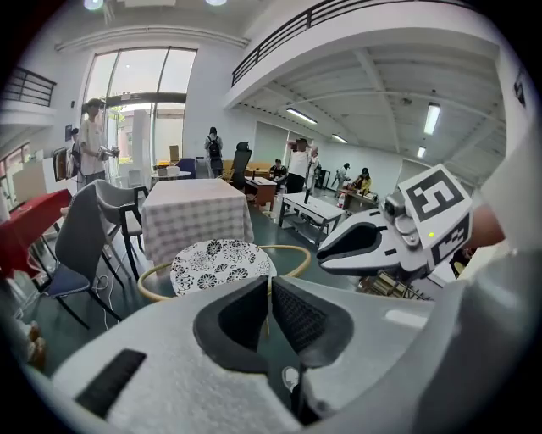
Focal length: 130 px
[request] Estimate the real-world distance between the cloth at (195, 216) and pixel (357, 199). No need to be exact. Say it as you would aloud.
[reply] Three hundred eighty-eight centimetres
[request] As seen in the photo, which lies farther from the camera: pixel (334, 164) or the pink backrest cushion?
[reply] Pink backrest cushion not found
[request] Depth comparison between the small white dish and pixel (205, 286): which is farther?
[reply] No small white dish visible
